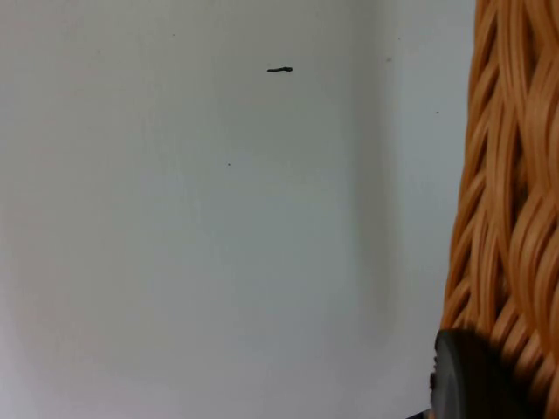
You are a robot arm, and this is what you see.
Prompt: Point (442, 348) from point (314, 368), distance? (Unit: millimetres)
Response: In the real scene, point (442, 348) and point (314, 368) are separated by 209 mm, point to point.

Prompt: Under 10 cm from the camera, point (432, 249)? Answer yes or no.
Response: No

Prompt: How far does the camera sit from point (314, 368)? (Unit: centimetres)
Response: Point (314, 368) lies at roughly 33 cm from the camera.

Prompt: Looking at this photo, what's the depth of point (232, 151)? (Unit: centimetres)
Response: The camera is separated from point (232, 151) by 28 cm.

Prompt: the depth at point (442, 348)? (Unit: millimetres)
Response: From where the picture was taken, point (442, 348) is about 128 mm away.

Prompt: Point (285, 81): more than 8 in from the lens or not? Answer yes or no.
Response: Yes

